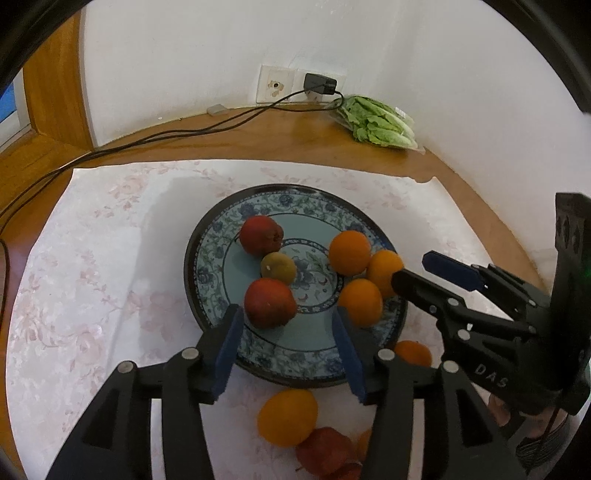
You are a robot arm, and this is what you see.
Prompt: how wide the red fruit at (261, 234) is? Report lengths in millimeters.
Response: About 30 mm

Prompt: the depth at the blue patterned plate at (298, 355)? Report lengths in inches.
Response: About 5.3 in

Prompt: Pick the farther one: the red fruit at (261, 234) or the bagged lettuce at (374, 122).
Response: The bagged lettuce

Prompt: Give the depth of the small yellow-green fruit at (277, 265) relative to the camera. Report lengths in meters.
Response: About 0.153 m

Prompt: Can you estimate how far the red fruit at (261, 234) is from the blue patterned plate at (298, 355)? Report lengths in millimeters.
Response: About 85 mm

